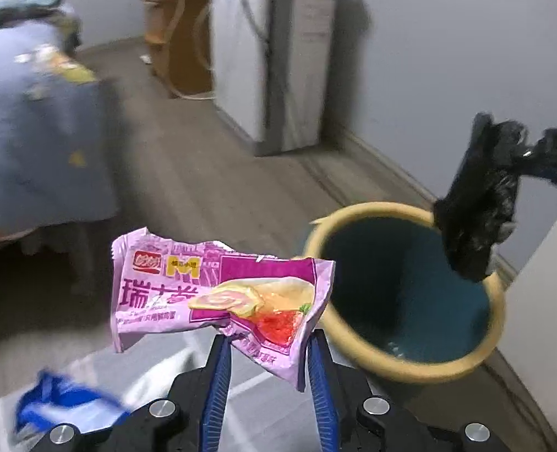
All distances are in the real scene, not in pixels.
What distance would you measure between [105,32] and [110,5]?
264mm

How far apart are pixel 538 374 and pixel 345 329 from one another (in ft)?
1.666

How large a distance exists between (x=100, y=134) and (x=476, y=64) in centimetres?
75.4

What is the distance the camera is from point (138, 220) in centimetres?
80.3

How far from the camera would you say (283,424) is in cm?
27.1

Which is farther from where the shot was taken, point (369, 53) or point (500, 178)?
point (369, 53)

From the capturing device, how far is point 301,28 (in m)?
0.820

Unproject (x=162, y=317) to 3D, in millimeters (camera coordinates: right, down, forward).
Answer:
(-50, 39, 136)

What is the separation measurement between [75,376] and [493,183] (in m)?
0.420

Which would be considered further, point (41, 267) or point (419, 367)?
point (41, 267)

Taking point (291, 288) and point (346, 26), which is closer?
point (291, 288)

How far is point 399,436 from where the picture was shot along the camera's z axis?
61 millimetres

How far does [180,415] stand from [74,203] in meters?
0.554

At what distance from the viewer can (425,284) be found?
1.640 ft

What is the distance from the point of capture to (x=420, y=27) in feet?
2.203

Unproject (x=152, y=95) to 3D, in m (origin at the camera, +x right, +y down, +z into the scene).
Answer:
(-0.593, -0.635, 1.462)

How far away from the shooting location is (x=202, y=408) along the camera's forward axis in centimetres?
7.4

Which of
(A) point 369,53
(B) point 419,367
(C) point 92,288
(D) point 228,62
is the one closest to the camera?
(B) point 419,367

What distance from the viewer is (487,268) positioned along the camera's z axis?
0.769 ft

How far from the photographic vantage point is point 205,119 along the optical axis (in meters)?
1.254

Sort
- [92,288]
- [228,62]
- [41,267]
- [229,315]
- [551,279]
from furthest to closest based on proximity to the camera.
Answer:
[228,62], [41,267], [92,288], [551,279], [229,315]

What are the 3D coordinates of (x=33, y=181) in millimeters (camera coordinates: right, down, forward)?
(-392, -83, 438)

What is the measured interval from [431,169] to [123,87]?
1.560 meters
